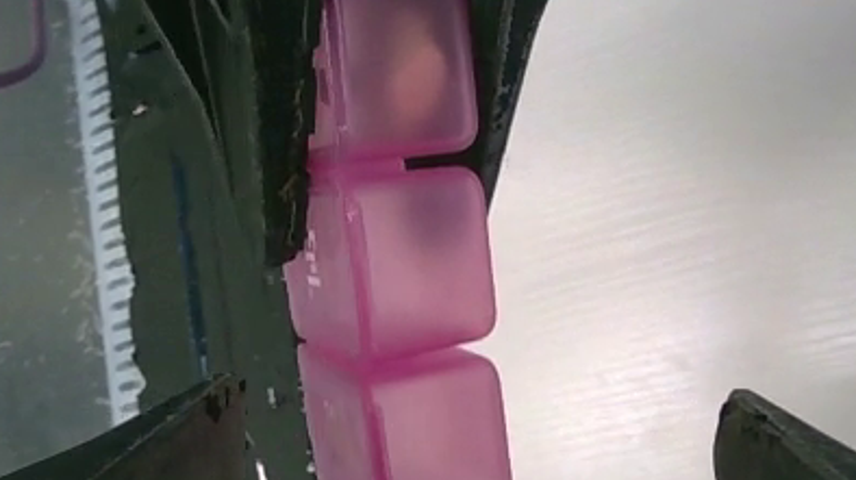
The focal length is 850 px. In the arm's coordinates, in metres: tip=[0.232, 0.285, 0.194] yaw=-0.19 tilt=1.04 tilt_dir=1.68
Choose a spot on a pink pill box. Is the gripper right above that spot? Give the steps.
Pink pill box: pixel (409, 441)
Where the gripper would land: (476, 403)
Gap right in the image ≈ 0.005 m (as if seen from straight overhead; perspective puts the point's pixel left of the landing spot)
Gap up in the image ≈ -0.005 m
Image right, in the arm's axes = (cos(yaw), sin(yaw)) = (cos(-0.19), sin(-0.19)) = (0.982, -0.189)
Image up, in the arm's axes = (-sin(yaw), cos(yaw)) = (0.189, 0.982)
Move = gap right × image right + gap up × image up = 0.005 × (0.982, -0.189) + (-0.005) × (0.189, 0.982) = (0.004, -0.006) m
New position = tip + move = (0.232, 0.285) + (0.004, -0.006) = (0.236, 0.279) m
Length of the move = √(0.004² + (-0.006)²) = 0.007 m
Lined up (within 0.02 m)? 0.007 < 0.02, so yes
